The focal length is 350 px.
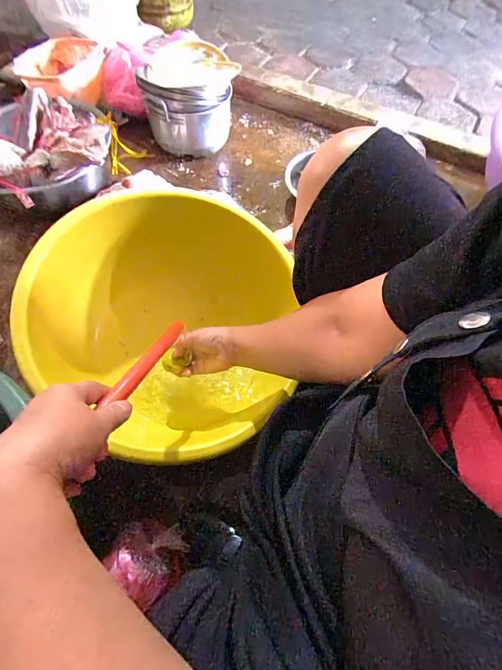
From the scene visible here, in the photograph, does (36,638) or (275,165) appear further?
(275,165)

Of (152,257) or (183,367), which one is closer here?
(183,367)

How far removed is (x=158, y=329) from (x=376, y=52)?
1475 mm

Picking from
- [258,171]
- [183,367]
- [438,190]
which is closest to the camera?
[438,190]

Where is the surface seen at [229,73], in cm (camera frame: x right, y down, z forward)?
(-5.8, -69.5, 92.8)

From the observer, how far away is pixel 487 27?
1.528m

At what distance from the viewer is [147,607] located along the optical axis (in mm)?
443

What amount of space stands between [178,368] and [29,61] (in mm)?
1086

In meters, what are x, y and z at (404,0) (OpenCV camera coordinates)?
(0.721, -1.567, 1.651)

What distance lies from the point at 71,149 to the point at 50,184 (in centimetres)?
9.5

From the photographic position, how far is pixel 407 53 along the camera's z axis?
1.400 meters

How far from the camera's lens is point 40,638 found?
14.5 centimetres

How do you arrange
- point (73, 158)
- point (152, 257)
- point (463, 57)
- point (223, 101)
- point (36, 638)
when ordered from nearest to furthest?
1. point (36, 638)
2. point (152, 257)
3. point (73, 158)
4. point (223, 101)
5. point (463, 57)

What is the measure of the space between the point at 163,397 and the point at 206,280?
239mm

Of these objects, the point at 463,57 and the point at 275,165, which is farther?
the point at 463,57

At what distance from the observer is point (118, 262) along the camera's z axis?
61.5 cm

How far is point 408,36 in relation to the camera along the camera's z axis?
4.806ft

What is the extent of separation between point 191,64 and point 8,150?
1.669ft

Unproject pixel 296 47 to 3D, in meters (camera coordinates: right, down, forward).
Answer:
(0.179, -1.128, 1.372)

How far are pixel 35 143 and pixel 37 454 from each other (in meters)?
0.917

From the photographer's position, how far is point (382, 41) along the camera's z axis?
1.422 meters

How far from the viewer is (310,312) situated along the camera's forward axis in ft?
1.255

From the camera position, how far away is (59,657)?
144 mm
